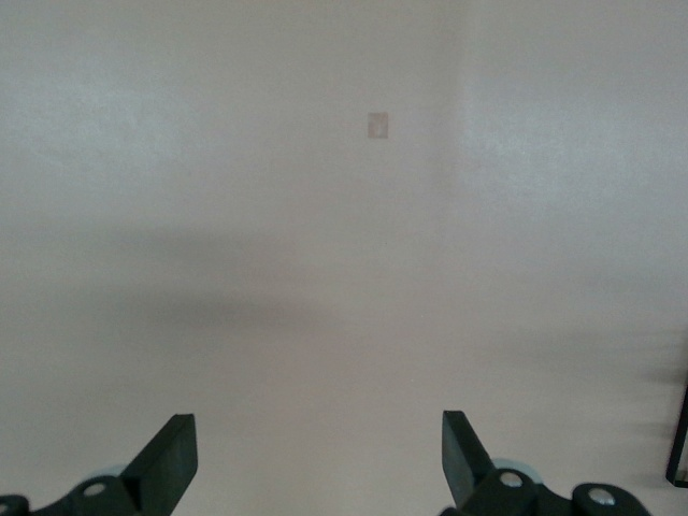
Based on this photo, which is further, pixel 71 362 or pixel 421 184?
pixel 71 362

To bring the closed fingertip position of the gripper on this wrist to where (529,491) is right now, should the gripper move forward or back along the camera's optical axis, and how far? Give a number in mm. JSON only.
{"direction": "back", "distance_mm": 65}

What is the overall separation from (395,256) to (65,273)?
0.424 meters

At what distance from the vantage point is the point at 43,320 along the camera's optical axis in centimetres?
54.5

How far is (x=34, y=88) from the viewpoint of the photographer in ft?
1.621

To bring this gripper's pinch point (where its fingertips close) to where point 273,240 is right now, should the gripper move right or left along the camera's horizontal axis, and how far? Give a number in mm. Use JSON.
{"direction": "left", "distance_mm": 81}

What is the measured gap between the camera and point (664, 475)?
0.559 metres

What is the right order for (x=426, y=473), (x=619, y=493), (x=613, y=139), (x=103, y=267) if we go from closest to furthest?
(x=619, y=493), (x=613, y=139), (x=103, y=267), (x=426, y=473)

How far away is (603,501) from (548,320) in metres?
0.477

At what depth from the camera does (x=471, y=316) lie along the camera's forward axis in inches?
20.80

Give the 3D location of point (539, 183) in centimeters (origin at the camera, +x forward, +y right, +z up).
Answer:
(49.8, 23.0, 9.5)

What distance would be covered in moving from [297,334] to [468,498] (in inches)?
17.51

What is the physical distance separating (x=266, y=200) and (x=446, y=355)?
11.88 inches

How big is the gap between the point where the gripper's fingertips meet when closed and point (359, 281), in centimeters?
36.3

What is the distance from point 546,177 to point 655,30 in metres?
0.195

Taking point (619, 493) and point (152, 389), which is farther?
point (152, 389)

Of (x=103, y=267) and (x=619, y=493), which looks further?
(x=103, y=267)

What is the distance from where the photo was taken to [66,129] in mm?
501

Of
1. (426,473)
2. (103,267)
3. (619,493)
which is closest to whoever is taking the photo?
(619,493)

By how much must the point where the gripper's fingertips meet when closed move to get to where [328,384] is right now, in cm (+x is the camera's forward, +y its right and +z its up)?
(38.5, -1.5, -9.8)

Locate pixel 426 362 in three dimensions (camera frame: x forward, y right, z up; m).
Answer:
(0.540, 0.102, -0.130)

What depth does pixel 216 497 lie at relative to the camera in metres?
0.583

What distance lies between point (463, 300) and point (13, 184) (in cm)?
58.1

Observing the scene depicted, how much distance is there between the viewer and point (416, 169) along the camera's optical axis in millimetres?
499

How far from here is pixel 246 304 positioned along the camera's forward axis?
0.533m

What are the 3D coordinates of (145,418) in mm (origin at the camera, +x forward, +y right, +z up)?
(565, -276, -213)

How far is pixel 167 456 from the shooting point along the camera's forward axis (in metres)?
0.126
